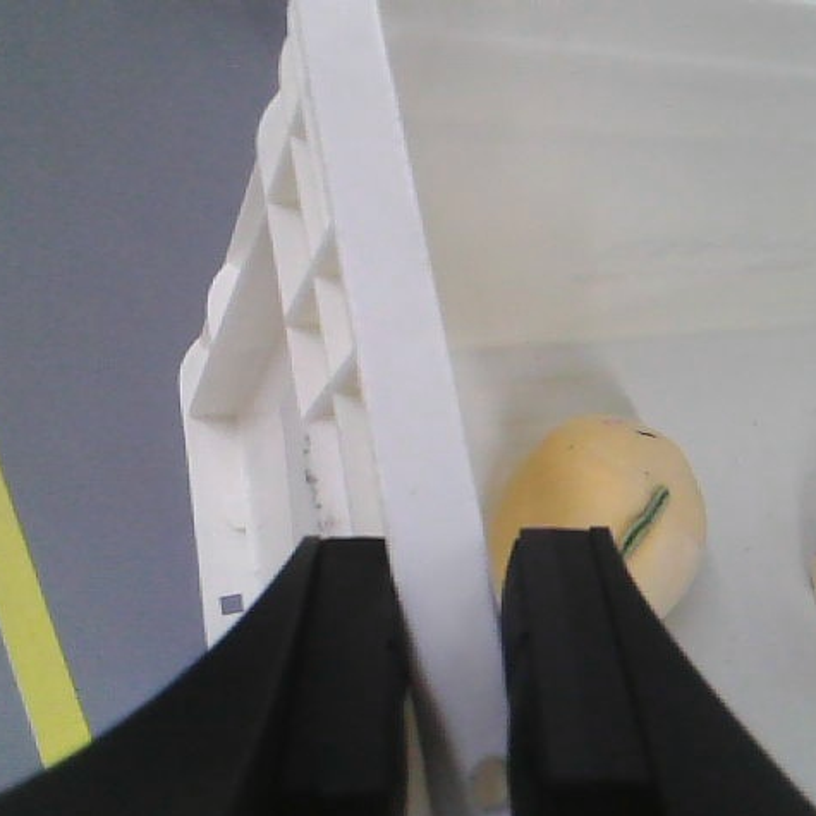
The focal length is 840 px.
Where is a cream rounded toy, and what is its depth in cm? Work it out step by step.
Location: (602, 471)
Edge pixels: (502, 496), (706, 526)
Apparent size = sqrt((706 - 502)^2 + (526 - 496)^2) = 206 px
Real size ≈ 8.1 cm
Depth = focal length * real size / apparent size = 840 * 8.1 / 206 = 33.0 cm
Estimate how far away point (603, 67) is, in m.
0.191
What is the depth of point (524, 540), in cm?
10.1
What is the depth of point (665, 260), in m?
0.337
